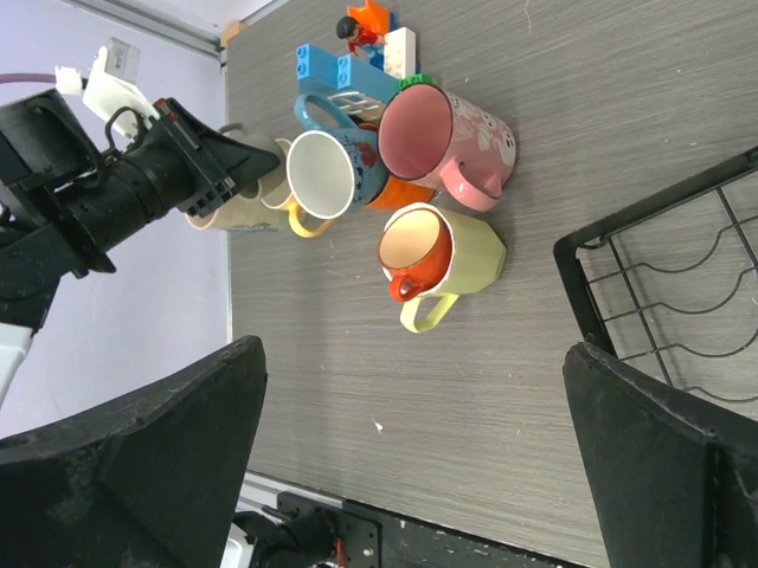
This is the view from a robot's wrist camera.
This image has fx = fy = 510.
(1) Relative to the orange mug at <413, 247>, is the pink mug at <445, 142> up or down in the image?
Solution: up
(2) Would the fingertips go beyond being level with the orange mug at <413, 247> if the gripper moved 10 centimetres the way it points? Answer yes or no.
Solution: no
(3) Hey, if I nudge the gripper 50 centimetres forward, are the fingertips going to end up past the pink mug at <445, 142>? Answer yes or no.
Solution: yes
